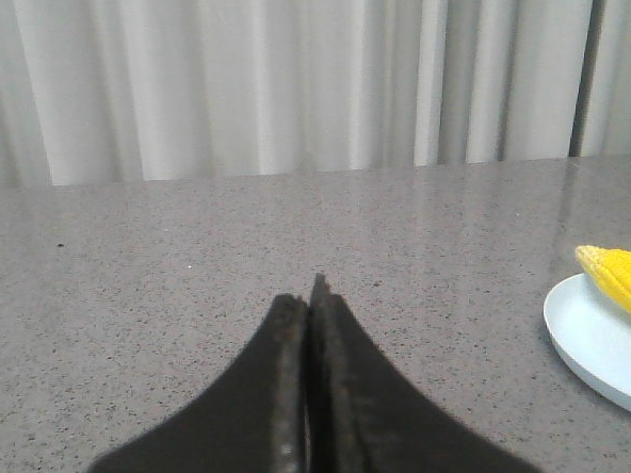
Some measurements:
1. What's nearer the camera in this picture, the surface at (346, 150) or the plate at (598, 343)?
the plate at (598, 343)
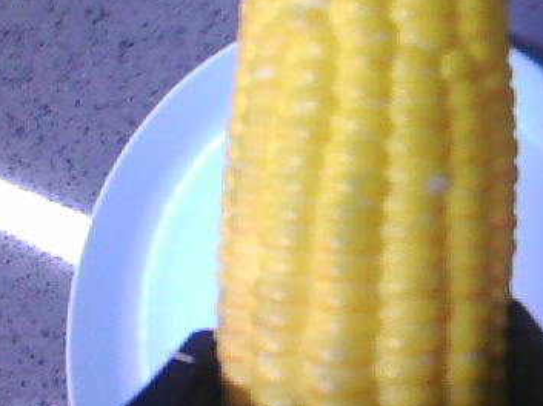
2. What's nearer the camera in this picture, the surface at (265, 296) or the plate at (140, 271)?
the surface at (265, 296)
